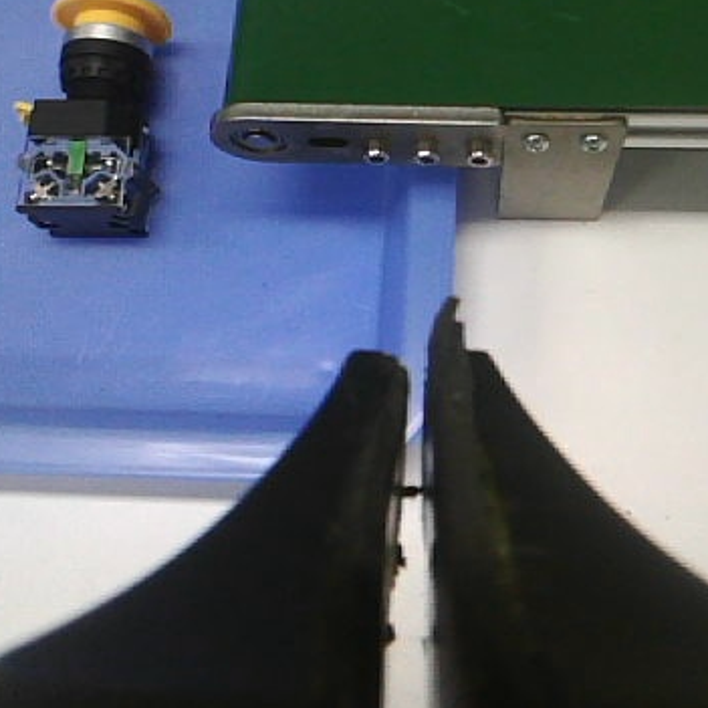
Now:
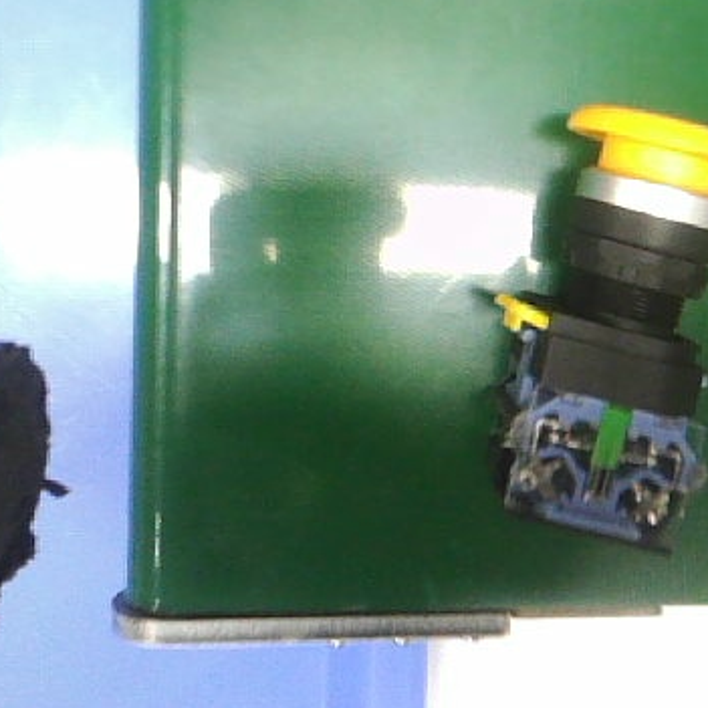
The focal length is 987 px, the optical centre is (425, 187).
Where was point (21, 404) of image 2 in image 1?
on the gripper
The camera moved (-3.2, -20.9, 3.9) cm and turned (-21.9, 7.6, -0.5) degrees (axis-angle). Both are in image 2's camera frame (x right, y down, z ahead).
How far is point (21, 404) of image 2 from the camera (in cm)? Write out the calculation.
Same point in image 1: it moves with the camera, so can't triangulate
Estimated depth ≈ 9.4 cm
